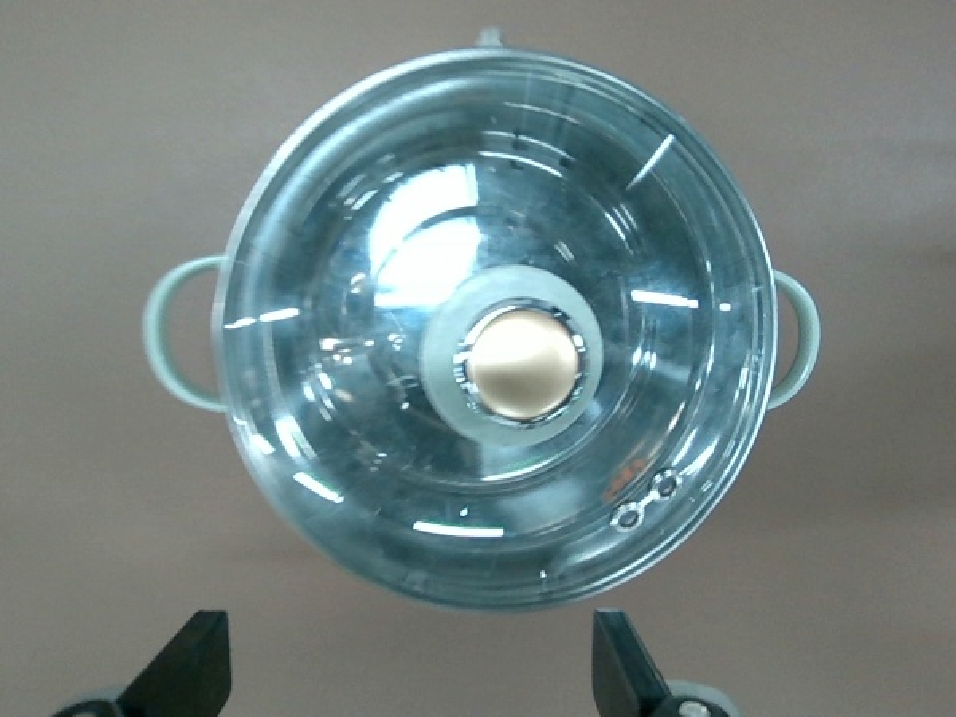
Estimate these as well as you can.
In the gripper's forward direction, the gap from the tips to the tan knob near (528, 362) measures 5.3 cm.
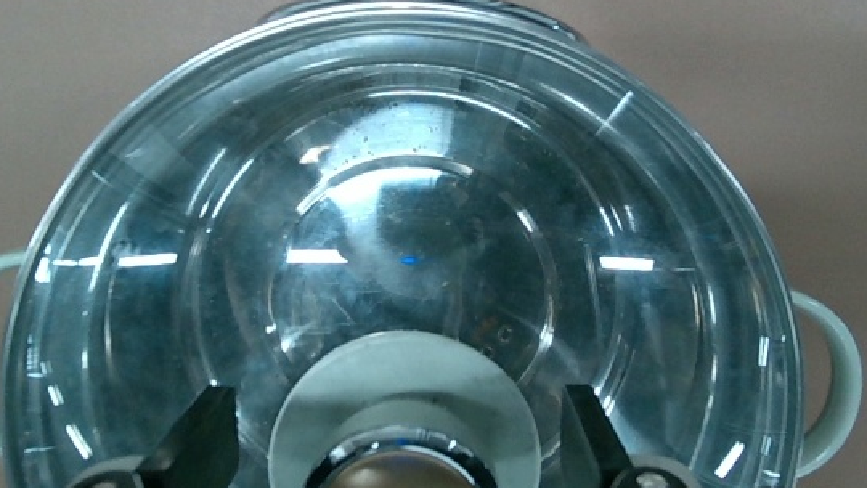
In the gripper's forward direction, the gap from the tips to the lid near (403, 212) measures 3.8 cm.
